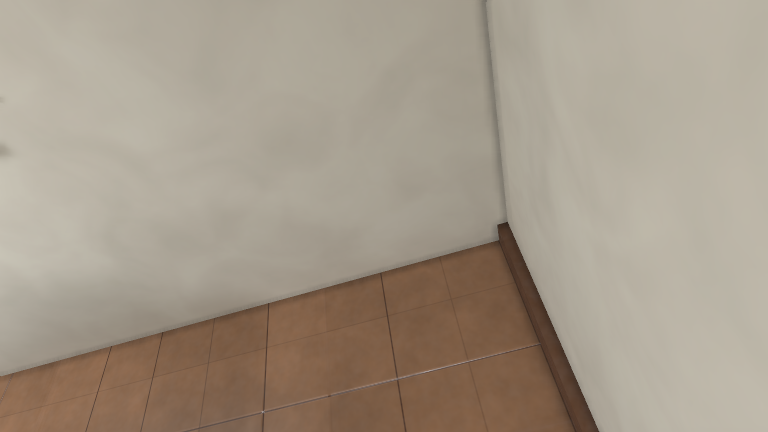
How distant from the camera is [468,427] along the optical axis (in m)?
1.69

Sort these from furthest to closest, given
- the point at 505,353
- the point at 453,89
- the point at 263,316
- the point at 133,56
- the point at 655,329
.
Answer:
1. the point at 263,316
2. the point at 505,353
3. the point at 453,89
4. the point at 133,56
5. the point at 655,329

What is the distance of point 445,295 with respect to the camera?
6.787ft

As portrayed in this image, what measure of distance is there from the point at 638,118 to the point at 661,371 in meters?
0.48

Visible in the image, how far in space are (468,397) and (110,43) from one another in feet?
5.56

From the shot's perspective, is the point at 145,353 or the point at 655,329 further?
the point at 145,353

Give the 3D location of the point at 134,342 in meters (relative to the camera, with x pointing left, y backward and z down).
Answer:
(1.315, -2.380, 0.667)

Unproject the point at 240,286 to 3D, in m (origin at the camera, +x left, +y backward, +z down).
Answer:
(0.693, -2.179, 0.340)

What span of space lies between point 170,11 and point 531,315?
1650mm

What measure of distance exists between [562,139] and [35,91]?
1.50m

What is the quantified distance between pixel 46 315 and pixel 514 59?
2338mm

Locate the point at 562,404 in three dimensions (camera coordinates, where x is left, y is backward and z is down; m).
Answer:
(-0.653, -1.651, 0.689)

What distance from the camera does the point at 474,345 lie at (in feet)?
6.17

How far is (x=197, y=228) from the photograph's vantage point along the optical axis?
1858 mm

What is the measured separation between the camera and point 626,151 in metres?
0.72

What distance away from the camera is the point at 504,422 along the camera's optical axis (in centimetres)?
166.4

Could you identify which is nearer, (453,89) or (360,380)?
(453,89)

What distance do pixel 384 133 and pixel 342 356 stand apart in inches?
39.90

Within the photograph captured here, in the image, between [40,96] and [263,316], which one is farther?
[263,316]

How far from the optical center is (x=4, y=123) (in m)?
1.41

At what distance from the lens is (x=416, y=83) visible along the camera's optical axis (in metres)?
1.50

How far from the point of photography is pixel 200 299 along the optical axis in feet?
7.26

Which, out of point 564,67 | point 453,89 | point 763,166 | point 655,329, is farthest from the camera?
point 453,89
